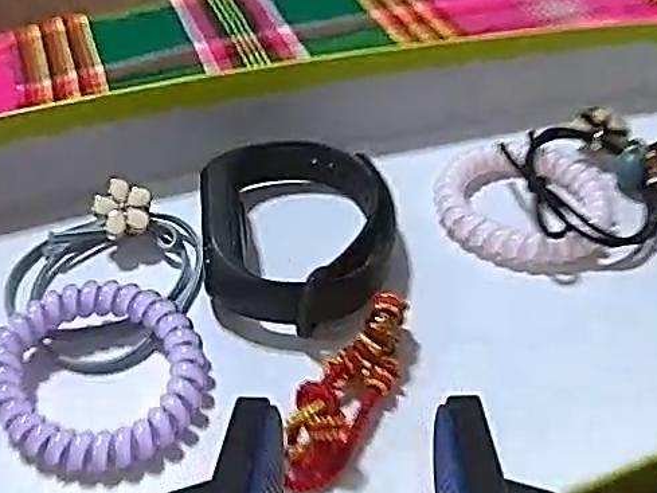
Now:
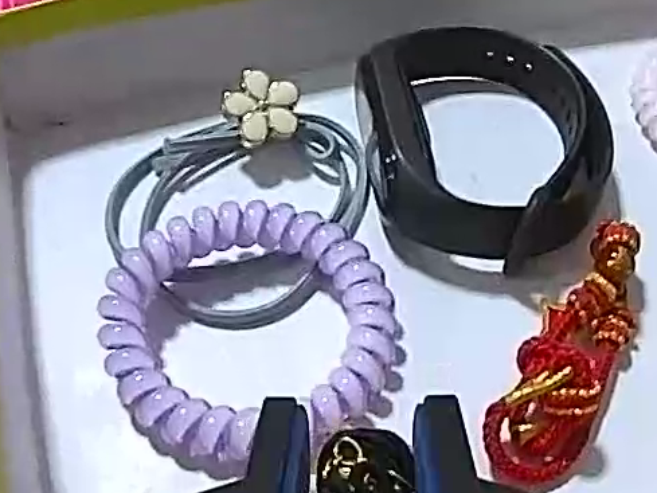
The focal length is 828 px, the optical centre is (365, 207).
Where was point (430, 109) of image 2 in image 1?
[260, 208]
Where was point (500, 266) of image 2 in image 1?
[293, 329]
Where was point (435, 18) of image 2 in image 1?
[271, 133]
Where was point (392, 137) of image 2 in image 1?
[212, 232]
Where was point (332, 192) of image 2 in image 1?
[174, 274]
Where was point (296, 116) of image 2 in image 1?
[149, 215]
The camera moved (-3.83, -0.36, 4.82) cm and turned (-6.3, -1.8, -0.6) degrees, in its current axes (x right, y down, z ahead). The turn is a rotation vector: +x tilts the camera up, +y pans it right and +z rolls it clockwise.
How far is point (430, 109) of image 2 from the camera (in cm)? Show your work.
In image 1: (260, 208)
Lens distortion: small
Corrected for the turn = (260, 208) rotated by (6.3, 1.8, 0.6) degrees = (286, 116)
Parallax in x = 286 - 430 = -144 px
Pixels from centre = 286 - 365 = -79 px
Depth = (focal length * move right - pixels from centre * move ahead) / parallax = (828 * (-3.83) - (-79) * 4.82) / (-144) = (-3171.24 - (-380.78)) / (-144) = -2790.46 / (-144) = 19.4 cm
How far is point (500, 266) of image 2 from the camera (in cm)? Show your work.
In image 1: (293, 329)
Lens distortion: small
Corrected for the turn = (293, 329) rotated by (6.3, 1.8, 0.6) degrees = (319, 236)
Parallax in x = 319 - 500 = -181 px
Pixels from centre = 319 - 365 = -46 px
Depth = (focal length * move right - pixels from centre * move ahead) / parallax = (828 * (-3.83) - (-46) * 4.82) / (-181) = (-3171.24 - (-221.72)) / (-181) = -2949.52 / (-181) = 16.3 cm
